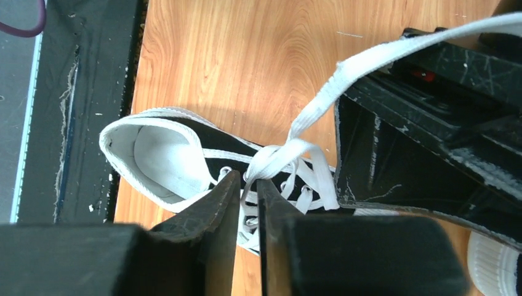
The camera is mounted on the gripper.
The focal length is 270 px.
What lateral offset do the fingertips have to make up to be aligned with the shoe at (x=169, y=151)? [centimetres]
7.3cm left.
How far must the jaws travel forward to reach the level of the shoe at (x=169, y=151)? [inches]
2.5in.
